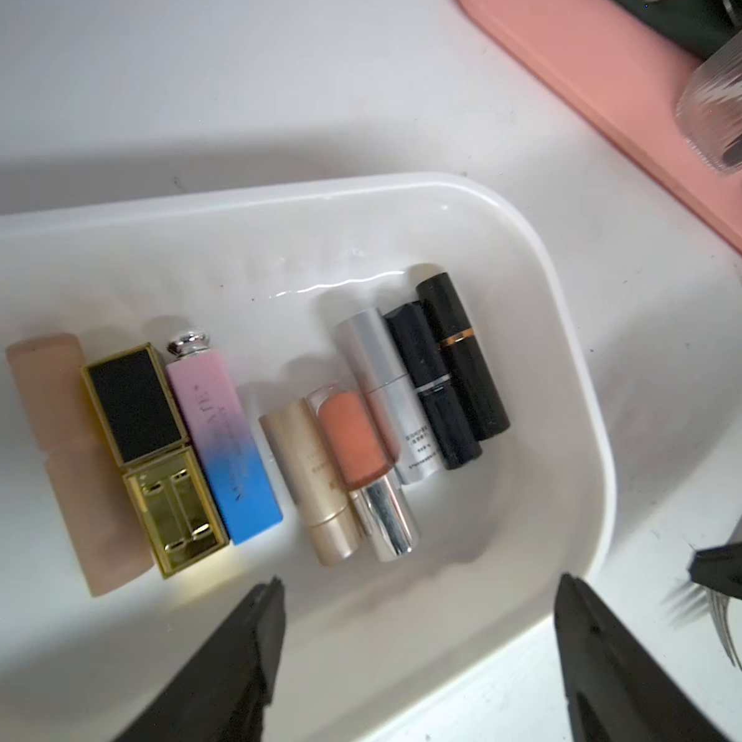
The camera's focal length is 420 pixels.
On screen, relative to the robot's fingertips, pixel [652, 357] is higher.
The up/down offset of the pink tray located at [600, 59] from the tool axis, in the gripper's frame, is 132mm up.
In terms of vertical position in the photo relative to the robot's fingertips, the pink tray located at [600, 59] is further up.
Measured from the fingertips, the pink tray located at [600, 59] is 342mm away.
